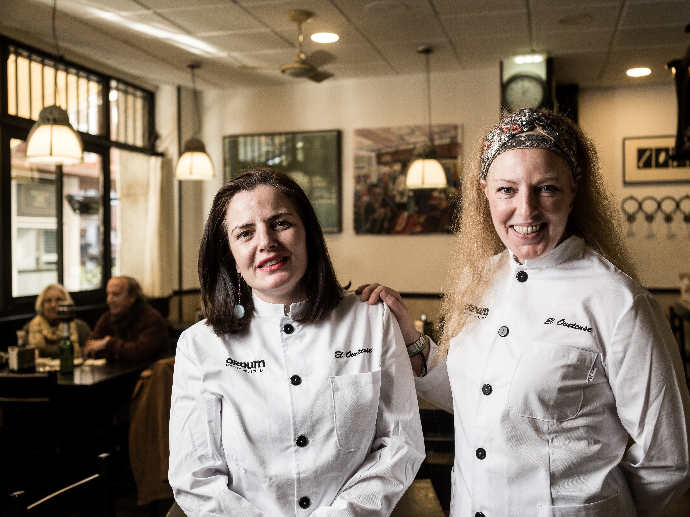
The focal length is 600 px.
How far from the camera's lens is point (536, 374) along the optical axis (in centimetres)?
124

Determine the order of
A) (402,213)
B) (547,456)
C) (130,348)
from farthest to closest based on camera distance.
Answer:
1. (402,213)
2. (130,348)
3. (547,456)

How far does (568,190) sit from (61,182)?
17.3ft

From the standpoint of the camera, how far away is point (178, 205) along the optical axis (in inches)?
274

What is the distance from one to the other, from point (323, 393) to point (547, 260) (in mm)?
602

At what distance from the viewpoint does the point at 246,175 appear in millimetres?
1515

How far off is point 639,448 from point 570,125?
72 centimetres

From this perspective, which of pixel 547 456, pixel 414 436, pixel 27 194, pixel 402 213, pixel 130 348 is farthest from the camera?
pixel 402 213

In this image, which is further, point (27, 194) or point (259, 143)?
point (259, 143)

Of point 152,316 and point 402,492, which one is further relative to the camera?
point 152,316

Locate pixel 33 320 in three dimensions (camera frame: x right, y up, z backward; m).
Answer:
(-2.24, -0.45, -4.35)

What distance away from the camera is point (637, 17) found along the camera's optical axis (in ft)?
14.6

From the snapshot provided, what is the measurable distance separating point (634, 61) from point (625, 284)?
533 centimetres

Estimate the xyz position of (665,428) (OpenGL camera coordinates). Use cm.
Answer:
(64, -34, -117)

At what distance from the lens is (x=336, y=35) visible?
16.3 ft

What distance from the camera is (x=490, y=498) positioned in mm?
1292

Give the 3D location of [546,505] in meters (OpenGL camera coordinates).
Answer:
(0.42, -0.51, -1.22)

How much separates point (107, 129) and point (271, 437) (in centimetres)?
548

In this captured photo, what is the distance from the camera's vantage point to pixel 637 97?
257 inches

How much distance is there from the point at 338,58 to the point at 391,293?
457cm

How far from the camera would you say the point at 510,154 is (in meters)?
1.29

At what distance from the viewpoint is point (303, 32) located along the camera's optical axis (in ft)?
16.1

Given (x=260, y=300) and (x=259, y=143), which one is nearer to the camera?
(x=260, y=300)
